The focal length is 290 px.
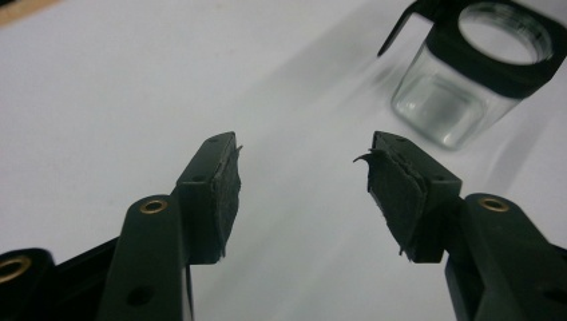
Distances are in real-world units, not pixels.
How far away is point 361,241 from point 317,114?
0.110 metres

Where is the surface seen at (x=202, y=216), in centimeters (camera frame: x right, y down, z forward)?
(-2.1, 1.5, 7.7)

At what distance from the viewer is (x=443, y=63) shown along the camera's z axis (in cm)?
19.0

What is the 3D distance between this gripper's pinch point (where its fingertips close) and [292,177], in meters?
0.104

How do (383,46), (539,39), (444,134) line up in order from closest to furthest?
(539,39), (444,134), (383,46)

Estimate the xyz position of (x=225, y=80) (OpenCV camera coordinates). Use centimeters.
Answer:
(-5.2, -7.1, 26.0)

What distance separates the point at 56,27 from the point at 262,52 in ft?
0.667

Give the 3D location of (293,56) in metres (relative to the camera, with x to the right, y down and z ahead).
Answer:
(0.009, -0.100, 0.280)

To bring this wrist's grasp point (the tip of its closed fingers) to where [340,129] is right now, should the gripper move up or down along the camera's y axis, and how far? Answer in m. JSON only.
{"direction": "up", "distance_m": 0.034}

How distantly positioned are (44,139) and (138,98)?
0.245ft

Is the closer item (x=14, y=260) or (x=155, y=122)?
(x=14, y=260)

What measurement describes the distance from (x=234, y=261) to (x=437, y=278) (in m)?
0.133

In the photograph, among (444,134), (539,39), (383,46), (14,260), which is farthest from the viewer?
(383,46)

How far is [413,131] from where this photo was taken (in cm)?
24.4

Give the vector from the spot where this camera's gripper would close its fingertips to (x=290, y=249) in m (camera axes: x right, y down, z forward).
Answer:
(-0.005, 0.051, 0.079)

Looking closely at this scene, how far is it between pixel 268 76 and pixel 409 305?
0.209 m

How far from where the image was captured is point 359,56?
28.5 centimetres

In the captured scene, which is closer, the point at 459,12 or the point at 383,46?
the point at 459,12

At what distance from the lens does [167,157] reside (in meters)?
0.220

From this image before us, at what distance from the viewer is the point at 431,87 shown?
224 mm

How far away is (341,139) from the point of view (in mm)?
237

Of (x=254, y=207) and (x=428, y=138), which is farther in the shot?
(x=428, y=138)

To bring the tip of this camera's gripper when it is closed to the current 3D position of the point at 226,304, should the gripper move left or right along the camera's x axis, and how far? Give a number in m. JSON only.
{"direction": "left", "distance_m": 0.044}

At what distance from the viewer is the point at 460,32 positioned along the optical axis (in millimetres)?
184

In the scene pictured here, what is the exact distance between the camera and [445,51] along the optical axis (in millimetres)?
183

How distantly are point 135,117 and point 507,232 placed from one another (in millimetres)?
248

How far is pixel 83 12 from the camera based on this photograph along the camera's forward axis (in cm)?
29.4
